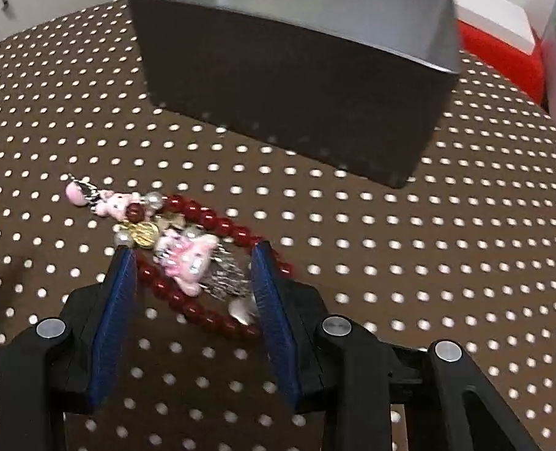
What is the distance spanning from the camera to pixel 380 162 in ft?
0.54

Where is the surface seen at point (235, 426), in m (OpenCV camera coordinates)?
(-0.011, 0.071, 0.120)

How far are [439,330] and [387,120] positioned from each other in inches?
3.46

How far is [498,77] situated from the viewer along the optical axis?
0.23 metres

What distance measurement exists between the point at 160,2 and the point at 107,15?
0.493 ft

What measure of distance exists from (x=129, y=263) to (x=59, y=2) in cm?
89.2

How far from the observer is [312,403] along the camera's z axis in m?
0.07

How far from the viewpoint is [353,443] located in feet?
0.18

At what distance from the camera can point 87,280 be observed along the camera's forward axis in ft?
0.46

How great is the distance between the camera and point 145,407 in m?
0.12

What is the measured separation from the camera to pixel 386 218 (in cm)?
16.7

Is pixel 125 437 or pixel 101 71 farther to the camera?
pixel 101 71

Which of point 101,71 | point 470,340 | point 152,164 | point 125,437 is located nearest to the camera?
point 125,437

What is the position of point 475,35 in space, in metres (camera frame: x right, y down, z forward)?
(0.648, -0.533, 0.949)

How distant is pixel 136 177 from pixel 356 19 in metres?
0.16

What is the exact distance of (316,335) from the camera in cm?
8.3

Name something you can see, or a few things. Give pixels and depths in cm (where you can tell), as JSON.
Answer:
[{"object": "brown dotted tablecloth", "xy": [472, 280], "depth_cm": 15.6}, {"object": "grey metal tin", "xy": [289, 84], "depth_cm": 14.6}, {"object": "red bead bracelet", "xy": [215, 219]}]
